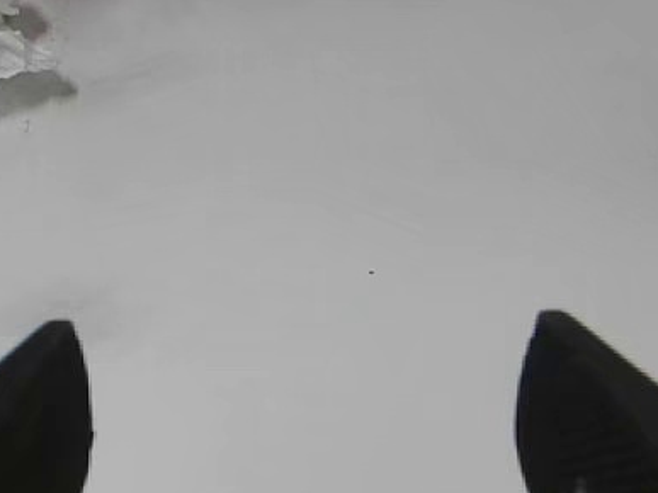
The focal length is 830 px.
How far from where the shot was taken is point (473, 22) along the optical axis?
0.48 metres

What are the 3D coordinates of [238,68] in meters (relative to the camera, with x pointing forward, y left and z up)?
(0.457, 0.050, 0.098)

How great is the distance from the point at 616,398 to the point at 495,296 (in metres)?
0.29

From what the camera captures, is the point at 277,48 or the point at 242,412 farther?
the point at 277,48

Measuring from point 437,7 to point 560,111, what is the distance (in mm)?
99

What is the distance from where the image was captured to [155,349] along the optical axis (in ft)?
1.20

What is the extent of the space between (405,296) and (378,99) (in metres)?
0.12

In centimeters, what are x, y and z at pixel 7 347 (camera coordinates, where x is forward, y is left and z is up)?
(36.4, 14.0, -4.4)

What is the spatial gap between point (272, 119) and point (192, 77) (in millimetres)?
54

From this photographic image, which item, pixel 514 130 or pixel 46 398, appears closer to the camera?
pixel 46 398

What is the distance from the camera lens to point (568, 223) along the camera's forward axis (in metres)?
0.41

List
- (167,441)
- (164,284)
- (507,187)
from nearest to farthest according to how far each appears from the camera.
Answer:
(167,441)
(164,284)
(507,187)

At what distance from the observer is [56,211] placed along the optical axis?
1.321ft

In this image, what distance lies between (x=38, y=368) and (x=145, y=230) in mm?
302

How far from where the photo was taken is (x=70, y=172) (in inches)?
16.35

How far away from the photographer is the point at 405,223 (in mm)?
404

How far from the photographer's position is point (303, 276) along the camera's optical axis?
387mm

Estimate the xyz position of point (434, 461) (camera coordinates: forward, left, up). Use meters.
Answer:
(0.343, -0.043, -0.087)

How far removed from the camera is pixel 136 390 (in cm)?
35.5

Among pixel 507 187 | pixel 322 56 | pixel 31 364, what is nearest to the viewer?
pixel 31 364

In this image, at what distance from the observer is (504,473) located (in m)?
0.34

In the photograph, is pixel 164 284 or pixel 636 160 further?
pixel 636 160
